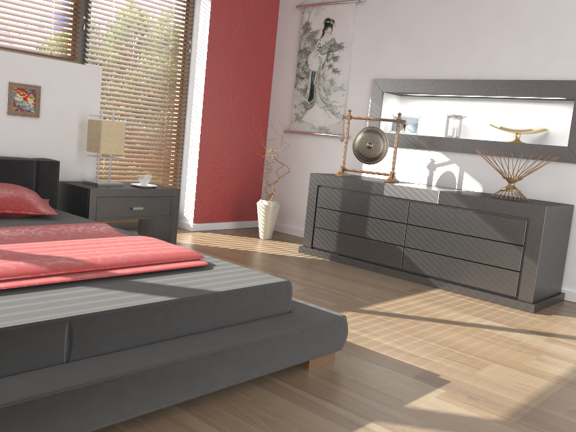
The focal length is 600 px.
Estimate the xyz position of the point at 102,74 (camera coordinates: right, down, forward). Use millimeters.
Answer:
(-1270, -969, 4060)

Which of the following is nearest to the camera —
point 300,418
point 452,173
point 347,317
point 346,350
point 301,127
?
point 300,418

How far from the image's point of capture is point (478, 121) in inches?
176

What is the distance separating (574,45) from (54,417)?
3662 millimetres

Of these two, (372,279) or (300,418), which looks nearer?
(300,418)

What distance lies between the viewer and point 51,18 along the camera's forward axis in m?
4.01

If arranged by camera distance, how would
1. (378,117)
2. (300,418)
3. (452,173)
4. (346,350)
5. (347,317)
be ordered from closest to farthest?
1. (300,418)
2. (346,350)
3. (347,317)
4. (452,173)
5. (378,117)

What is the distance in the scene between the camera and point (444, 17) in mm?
4346

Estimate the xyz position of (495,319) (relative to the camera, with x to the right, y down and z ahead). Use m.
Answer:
(1.10, 0.55, 3.23)

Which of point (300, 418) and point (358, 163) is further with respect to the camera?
point (358, 163)

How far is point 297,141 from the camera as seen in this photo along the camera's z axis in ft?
17.3

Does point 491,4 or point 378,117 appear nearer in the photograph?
point 491,4

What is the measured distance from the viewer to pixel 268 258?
13.9ft

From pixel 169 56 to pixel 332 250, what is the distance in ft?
6.69

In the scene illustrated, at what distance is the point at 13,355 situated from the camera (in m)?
1.49

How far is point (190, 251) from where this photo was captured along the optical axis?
94.8 inches

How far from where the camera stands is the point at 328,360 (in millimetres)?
2323

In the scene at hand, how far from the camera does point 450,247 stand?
3.77 metres

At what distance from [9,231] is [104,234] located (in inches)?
15.5

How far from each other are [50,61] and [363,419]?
9.98 feet

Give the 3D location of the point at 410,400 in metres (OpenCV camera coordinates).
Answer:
(0.42, 0.63, 2.07)

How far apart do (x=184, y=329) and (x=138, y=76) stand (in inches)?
127

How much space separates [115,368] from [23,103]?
264cm
